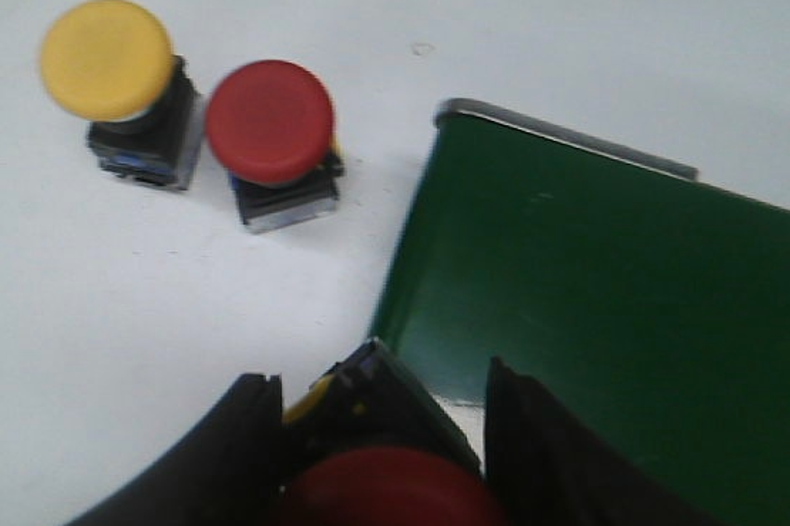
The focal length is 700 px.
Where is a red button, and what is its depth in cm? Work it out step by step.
Location: (271, 115)
Opposite edges: (214, 150), (327, 93)
Apparent size = sqrt((327 - 214)**2 + (150 - 93)**2) = 127 px
Real size ~ 3.7 cm
Depth = focal length * real size / apparent size = 700 * 3.7 / 127 = 20.4 cm
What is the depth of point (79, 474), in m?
0.252
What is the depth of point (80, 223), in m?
0.271
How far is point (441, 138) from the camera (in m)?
0.219
